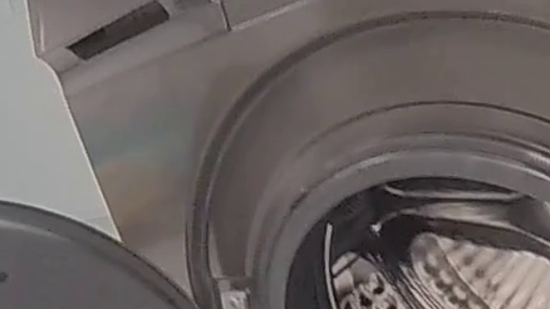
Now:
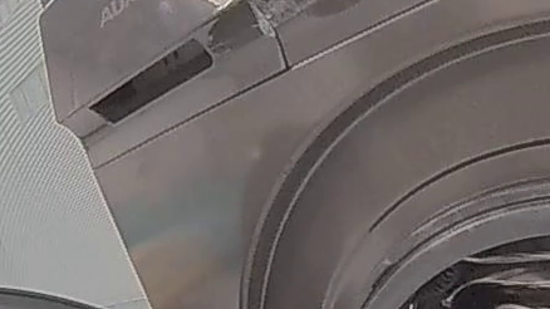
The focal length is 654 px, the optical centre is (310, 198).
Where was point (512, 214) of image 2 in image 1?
[403, 156]
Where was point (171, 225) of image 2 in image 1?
[131, 148]
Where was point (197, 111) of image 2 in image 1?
[156, 57]
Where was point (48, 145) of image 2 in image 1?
[11, 56]
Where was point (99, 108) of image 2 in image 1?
[74, 48]
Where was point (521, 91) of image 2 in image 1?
[408, 63]
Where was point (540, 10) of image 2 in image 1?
[421, 4]
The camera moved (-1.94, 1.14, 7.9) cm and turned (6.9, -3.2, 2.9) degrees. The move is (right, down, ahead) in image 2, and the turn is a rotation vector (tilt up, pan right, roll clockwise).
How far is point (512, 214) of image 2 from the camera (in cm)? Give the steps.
Same point in image 1: (403, 156)
Lens distortion: too large to triangulate
Depth ≈ 27.4 cm
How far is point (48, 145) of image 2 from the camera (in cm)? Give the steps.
Same point in image 1: (11, 56)
Lens distortion: too large to triangulate
Depth ≈ 172.4 cm
